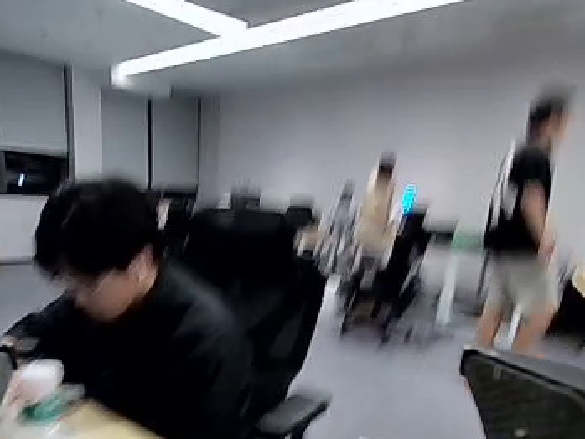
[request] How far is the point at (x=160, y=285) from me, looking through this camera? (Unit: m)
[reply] ~0.880 m.
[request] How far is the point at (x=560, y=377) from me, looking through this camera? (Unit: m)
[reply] ~0.074 m.
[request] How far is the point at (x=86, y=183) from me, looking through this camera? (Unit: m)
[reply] ~0.798 m.
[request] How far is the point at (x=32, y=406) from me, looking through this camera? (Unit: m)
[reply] ~0.522 m.
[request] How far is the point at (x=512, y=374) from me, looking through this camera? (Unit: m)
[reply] ~0.082 m.
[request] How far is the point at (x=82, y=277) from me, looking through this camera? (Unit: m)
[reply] ~0.769 m.
